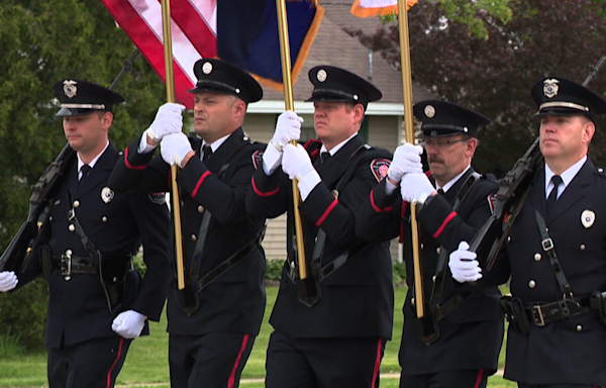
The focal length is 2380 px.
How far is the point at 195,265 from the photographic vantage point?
13414 mm

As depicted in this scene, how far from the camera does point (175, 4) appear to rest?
54.3 ft

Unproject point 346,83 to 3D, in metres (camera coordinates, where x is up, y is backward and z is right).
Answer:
(0.62, -13.30, 0.25)

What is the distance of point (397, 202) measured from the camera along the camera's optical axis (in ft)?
41.9

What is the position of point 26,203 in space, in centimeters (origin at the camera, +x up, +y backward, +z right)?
(-10, -2581, -300)

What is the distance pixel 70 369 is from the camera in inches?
559

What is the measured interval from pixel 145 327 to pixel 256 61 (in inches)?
81.4

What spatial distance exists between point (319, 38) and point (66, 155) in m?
34.0

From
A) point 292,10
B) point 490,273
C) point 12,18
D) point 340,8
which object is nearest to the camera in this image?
point 490,273

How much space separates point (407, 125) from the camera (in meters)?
12.8

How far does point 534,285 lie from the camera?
38.7ft

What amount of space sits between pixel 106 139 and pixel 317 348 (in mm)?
2732

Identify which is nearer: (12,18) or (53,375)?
(53,375)

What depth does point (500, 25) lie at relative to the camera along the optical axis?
48625mm

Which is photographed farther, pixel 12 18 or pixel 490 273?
pixel 12 18

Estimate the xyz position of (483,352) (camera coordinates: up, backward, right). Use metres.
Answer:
(-0.83, -12.52, 0.95)

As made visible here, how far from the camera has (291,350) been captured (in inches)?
516

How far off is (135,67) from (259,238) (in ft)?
45.0

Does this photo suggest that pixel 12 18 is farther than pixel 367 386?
Yes

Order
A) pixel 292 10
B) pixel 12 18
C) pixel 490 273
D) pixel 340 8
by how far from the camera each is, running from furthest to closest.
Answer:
pixel 340 8, pixel 12 18, pixel 292 10, pixel 490 273

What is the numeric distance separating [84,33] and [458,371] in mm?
13856

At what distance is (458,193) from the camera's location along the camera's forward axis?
12.9m

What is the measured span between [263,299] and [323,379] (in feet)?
3.24
